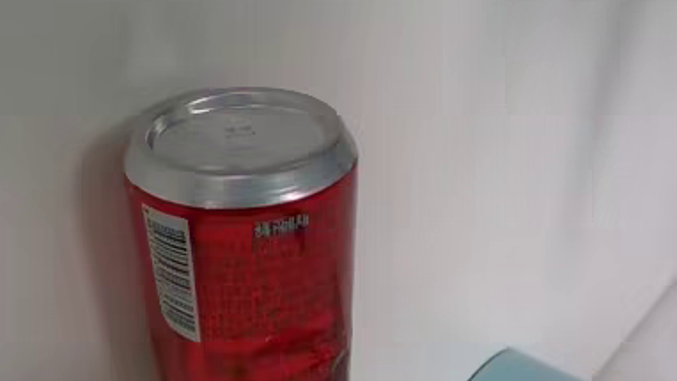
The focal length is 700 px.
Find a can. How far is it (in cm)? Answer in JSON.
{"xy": [243, 234], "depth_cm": 13.7}
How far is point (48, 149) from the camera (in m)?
0.15
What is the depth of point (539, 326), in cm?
47.2
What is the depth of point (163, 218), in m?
0.14
